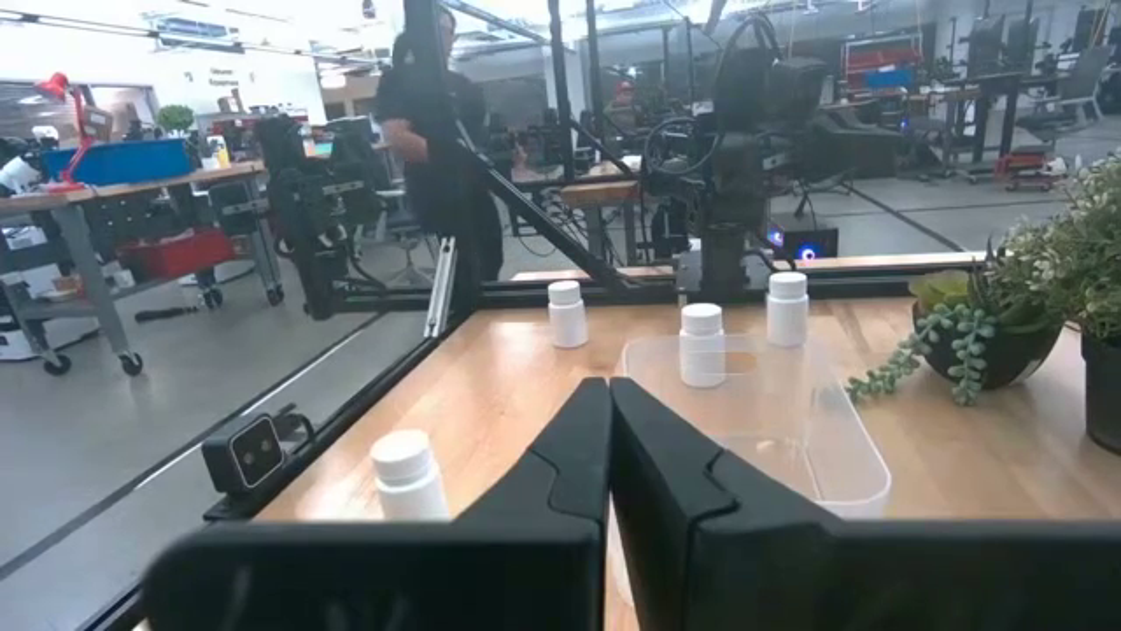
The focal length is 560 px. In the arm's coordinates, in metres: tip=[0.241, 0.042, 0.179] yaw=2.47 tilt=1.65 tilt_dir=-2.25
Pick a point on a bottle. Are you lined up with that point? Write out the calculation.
Bottle: pixel (407, 467)
Spot straight below the gripper: below the picture
Offset right in the picture ≈ -0.115 m
Offset up in the picture ≈ 0.197 m
Picture right, in the arm's axes = (cos(yaw), sin(yaw)) = (cos(2.47), sin(2.47)) = (-0.783, 0.622)
Picture up, in the arm's axes = (-sin(yaw), cos(yaw)) = (-0.622, -0.783)
Move = offset right × picture right + offset up × picture up = -0.115 × (-0.783, 0.622) + 0.197 × (-0.622, -0.783) = (-0.032, -0.226) m
New position = tip + move = (0.241, 0.042) + (-0.032, -0.226) = (0.209, -0.184) m
Distance to move = √((-0.032)² + (-0.226)²) = 0.228 m
Lined up (within 0.02 m)? 0.228 ≥ 0.02, so no
